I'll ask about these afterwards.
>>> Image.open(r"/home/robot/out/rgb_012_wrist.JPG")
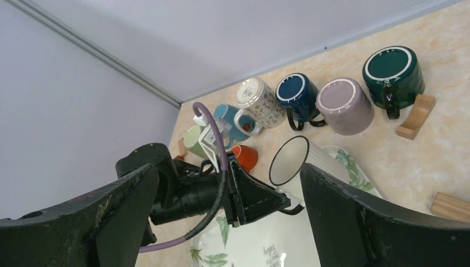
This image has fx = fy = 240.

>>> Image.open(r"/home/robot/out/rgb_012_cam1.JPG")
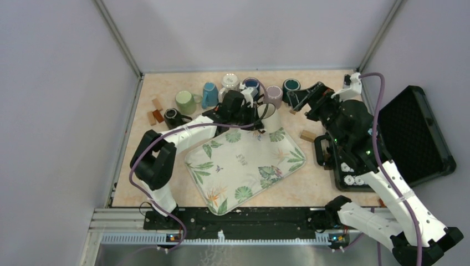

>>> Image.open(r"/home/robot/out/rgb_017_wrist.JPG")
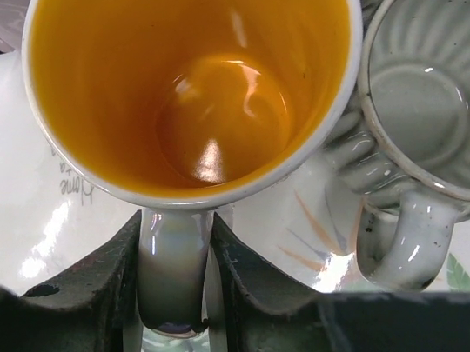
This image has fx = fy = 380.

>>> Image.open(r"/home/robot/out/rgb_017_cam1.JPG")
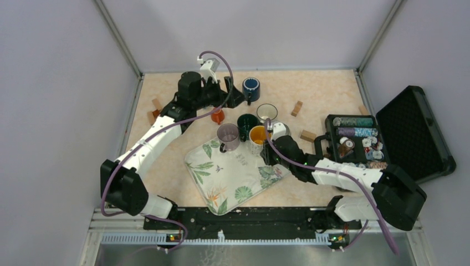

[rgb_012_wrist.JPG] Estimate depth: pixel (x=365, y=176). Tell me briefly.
The camera is separated from pixel (x=365, y=176) by 41.9cm.
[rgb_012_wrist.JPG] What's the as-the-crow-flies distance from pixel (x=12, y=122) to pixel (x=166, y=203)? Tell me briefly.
Pixel (x=12, y=122) and pixel (x=166, y=203) are 60.5cm apart.
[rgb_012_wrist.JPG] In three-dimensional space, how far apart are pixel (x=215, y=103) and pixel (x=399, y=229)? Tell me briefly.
The 3D distance between pixel (x=215, y=103) and pixel (x=399, y=229) comes to 81.8cm.
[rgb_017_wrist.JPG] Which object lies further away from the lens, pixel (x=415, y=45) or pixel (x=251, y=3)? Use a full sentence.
Seen from the camera, of pixel (x=415, y=45) and pixel (x=251, y=3) the further one is pixel (x=415, y=45).
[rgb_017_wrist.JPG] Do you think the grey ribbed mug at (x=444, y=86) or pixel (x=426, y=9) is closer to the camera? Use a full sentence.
Between the grey ribbed mug at (x=444, y=86) and pixel (x=426, y=9), the one closer to the camera is pixel (x=426, y=9).
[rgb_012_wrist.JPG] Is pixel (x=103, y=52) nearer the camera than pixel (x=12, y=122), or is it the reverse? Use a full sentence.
Checking pixel (x=103, y=52) against pixel (x=12, y=122), the one with less depth is pixel (x=12, y=122).
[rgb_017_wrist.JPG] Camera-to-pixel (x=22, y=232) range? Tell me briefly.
The estimated depth of pixel (x=22, y=232) from the camera is 21.5cm.
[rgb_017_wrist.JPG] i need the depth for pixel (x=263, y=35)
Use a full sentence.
As far as I can tell, pixel (x=263, y=35) is 14.0cm from the camera.
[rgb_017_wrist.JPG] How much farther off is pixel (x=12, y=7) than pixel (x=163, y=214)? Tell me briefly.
With pixel (x=163, y=214) set to zero depth, pixel (x=12, y=7) sits at 4.8cm.
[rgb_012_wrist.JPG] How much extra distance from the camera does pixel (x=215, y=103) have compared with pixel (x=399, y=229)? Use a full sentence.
From the camera, pixel (x=215, y=103) is more distant than pixel (x=399, y=229) by 79.8cm.
